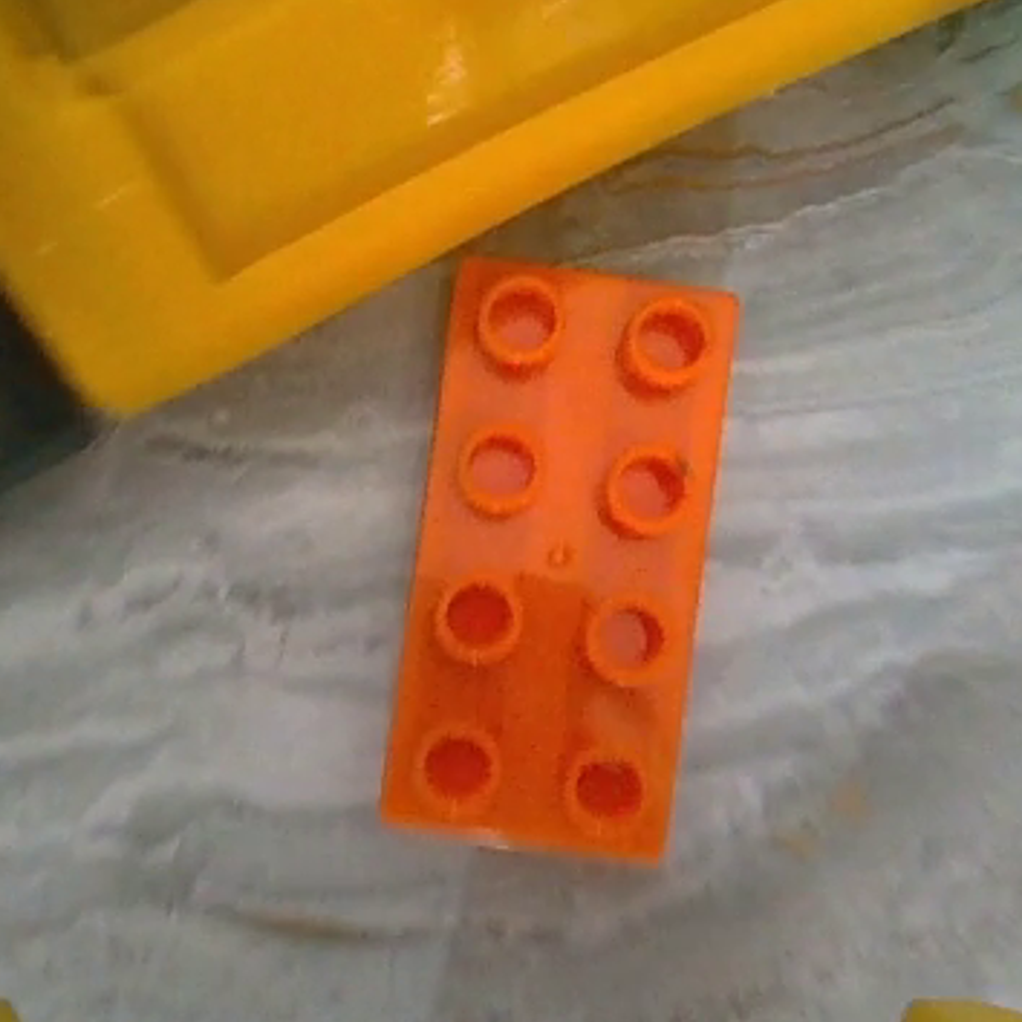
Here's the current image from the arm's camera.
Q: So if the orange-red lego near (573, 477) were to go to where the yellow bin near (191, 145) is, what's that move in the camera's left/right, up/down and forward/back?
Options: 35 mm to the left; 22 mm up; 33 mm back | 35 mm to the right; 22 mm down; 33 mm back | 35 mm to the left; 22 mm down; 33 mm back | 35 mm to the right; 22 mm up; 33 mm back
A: 35 mm to the left; 22 mm up; 33 mm back
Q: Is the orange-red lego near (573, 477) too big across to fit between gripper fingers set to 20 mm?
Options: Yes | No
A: Yes
